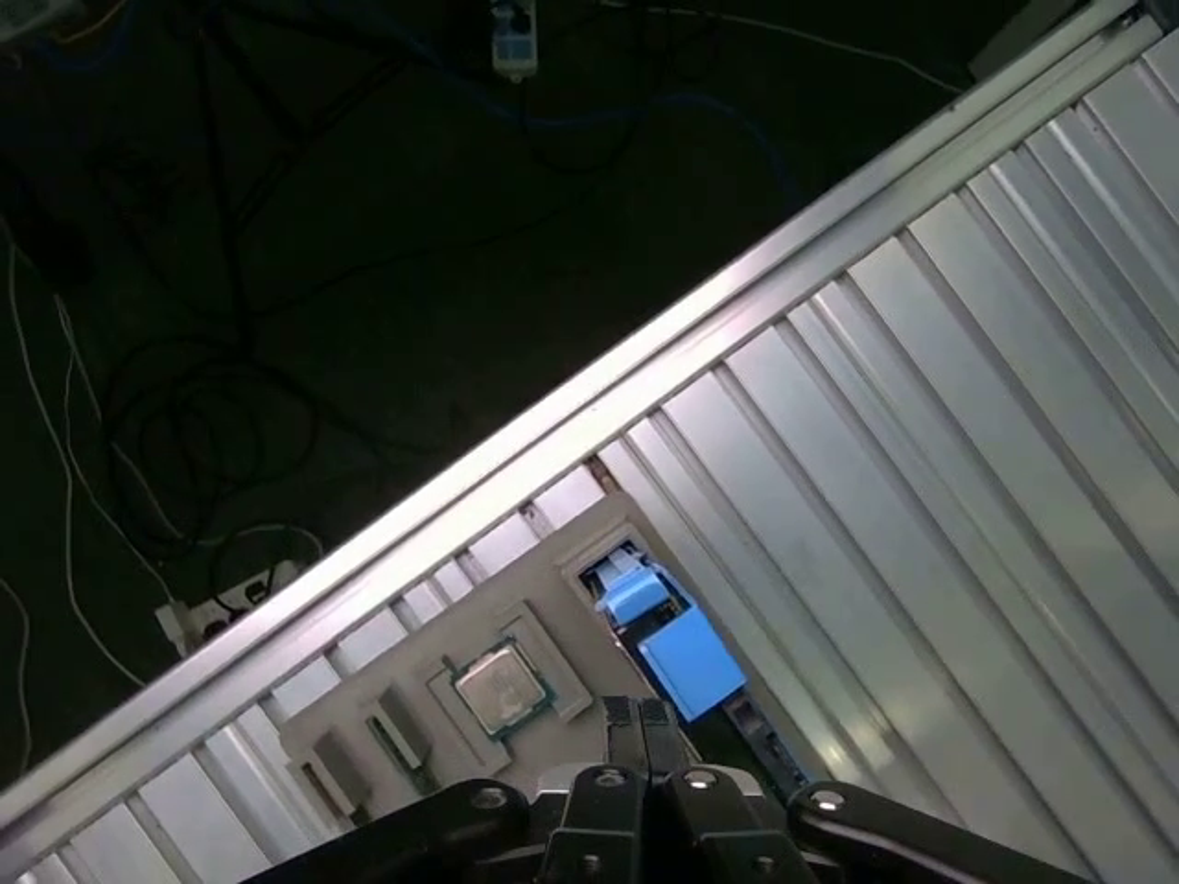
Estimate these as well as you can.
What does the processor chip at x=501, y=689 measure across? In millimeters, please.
35
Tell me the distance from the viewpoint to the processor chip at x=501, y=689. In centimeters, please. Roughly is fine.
34
